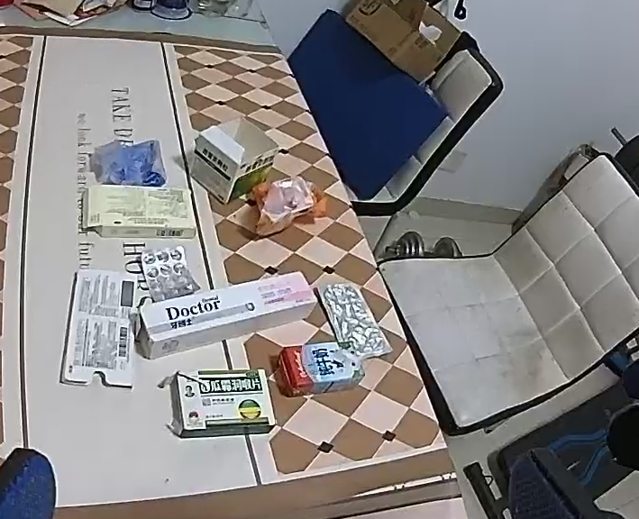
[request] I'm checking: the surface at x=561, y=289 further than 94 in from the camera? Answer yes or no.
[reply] no
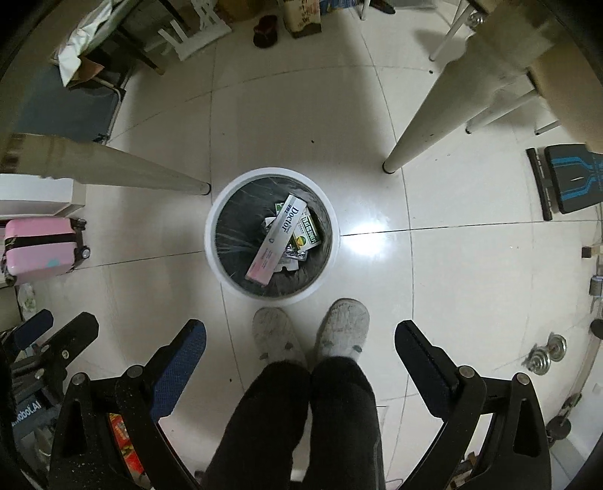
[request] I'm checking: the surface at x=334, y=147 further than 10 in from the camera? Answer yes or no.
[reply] yes
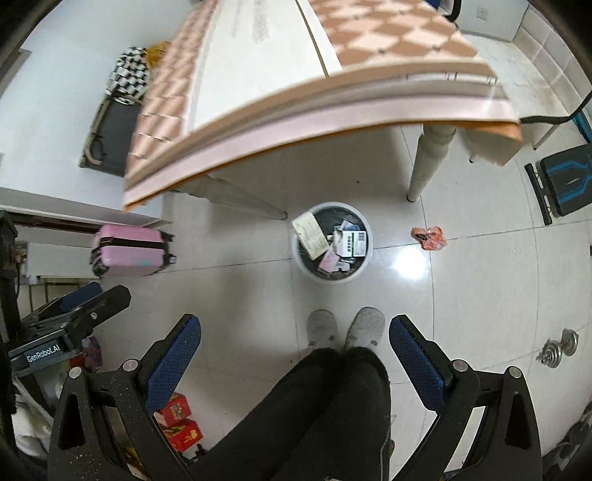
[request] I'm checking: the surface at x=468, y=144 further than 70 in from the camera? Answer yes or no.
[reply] no
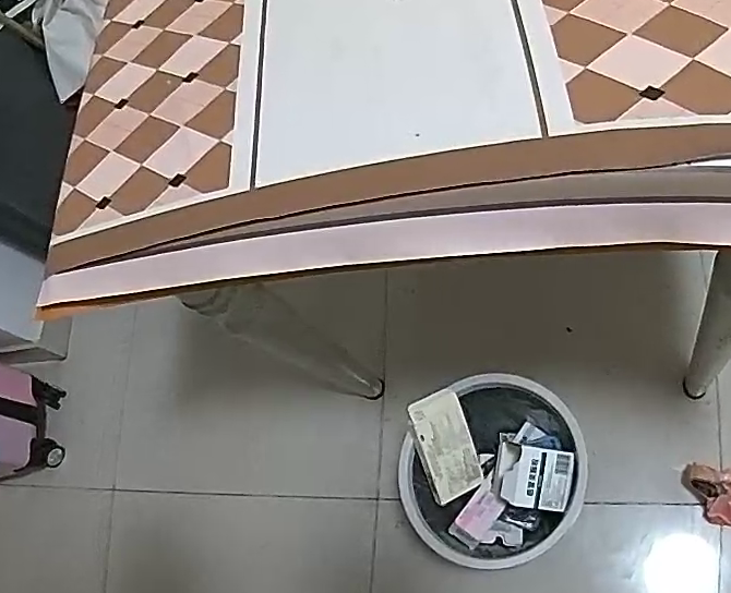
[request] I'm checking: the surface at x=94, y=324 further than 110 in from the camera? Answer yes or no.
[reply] no
